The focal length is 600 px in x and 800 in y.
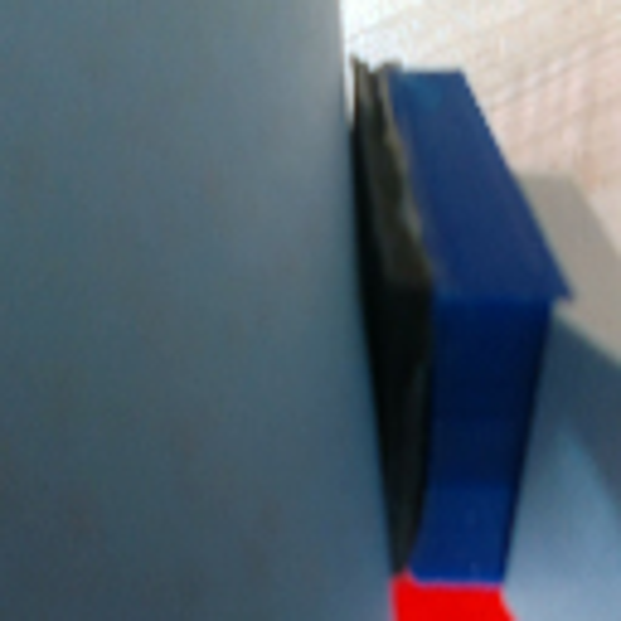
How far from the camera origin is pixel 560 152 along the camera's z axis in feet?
0.536

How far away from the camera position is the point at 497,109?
0.157 meters
